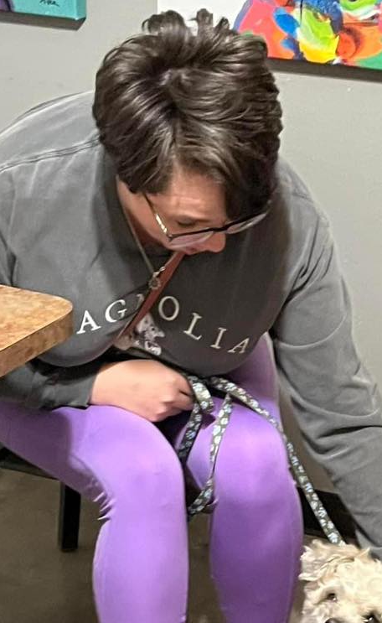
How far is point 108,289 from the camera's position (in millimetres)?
1373

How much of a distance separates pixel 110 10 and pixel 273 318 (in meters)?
0.71

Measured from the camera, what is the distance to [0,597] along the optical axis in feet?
6.20

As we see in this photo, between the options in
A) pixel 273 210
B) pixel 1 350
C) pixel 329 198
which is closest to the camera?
pixel 1 350

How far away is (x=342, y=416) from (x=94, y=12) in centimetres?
87

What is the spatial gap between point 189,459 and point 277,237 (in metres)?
0.31

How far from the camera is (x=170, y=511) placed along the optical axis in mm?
1348

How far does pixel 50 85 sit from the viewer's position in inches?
78.0

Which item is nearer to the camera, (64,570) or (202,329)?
(202,329)

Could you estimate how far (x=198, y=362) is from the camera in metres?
1.46

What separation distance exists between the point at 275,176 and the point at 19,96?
0.89 metres

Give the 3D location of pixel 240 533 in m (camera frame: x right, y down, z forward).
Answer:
(0.06, 0.28, 1.42)

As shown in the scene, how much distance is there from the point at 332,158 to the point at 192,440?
58 centimetres

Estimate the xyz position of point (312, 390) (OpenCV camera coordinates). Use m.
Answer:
(0.16, 0.10, 1.43)

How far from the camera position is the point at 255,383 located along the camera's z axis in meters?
1.54

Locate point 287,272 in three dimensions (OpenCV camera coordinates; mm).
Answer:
(121, -48, 1399)

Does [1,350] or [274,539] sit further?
[274,539]

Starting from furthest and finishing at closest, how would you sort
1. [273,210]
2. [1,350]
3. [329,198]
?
[329,198] → [273,210] → [1,350]

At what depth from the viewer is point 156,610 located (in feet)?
4.36

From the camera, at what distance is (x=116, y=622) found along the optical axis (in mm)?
1343

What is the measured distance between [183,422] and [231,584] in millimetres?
221

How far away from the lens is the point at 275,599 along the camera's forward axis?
147cm

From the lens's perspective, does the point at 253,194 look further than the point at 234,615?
No
